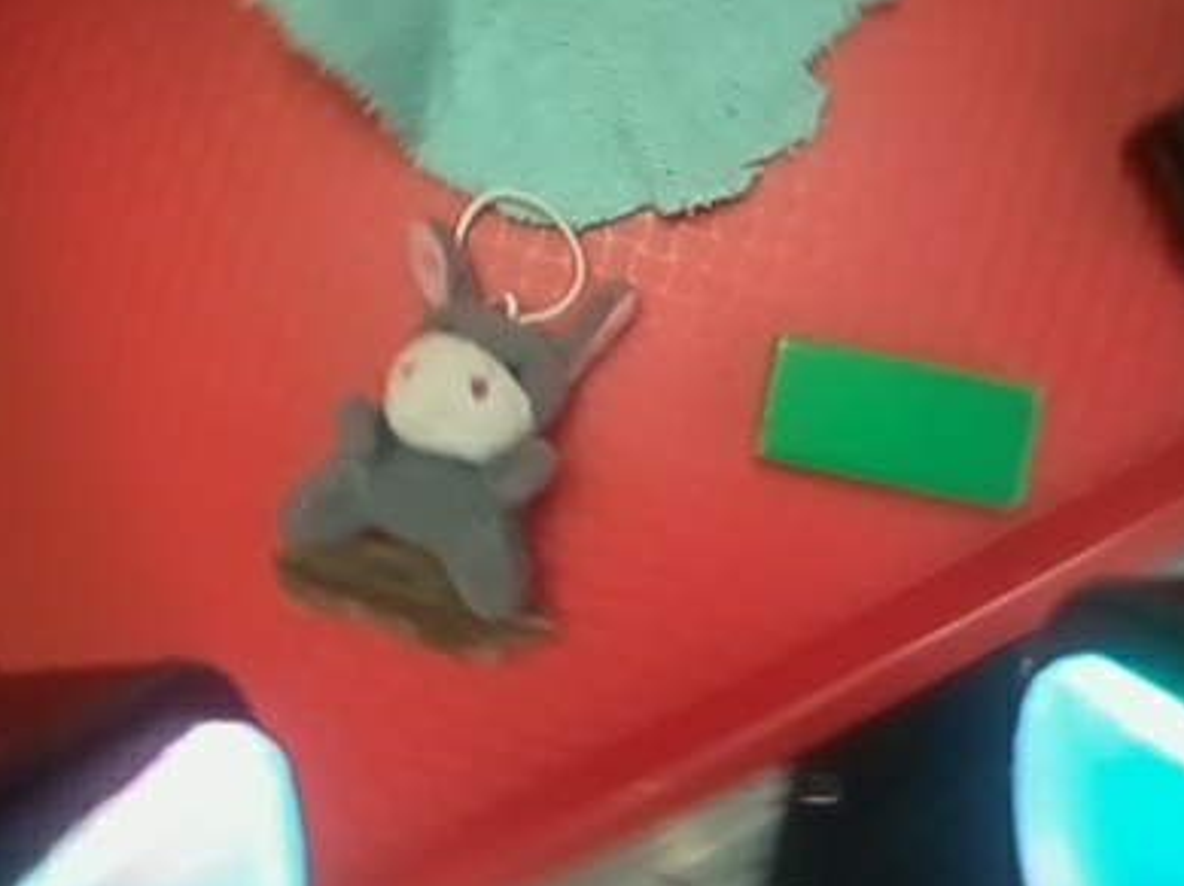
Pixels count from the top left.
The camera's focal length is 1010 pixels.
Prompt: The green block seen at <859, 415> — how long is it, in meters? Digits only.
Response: 0.06

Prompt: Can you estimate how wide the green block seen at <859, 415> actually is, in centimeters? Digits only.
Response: 3

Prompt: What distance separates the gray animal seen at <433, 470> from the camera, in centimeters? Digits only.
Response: 21

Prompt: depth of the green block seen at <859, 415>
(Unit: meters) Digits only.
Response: 0.23

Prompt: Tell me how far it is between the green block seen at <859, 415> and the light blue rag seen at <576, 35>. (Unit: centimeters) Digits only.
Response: 11

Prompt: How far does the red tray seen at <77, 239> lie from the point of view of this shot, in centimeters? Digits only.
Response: 25

